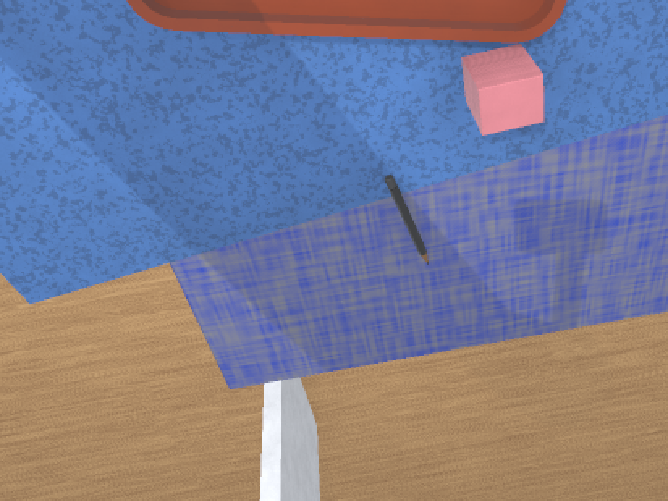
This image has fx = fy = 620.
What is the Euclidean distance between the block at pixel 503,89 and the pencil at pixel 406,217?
14.4 centimetres
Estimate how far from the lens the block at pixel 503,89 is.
36.5 centimetres
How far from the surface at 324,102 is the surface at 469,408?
203.9 centimetres
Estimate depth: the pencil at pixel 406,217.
48.1 centimetres
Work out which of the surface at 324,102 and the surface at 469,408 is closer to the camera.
The surface at 324,102
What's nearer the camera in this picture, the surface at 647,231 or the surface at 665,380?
The surface at 647,231
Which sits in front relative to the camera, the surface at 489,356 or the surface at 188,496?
The surface at 489,356
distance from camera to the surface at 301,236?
49.8 centimetres
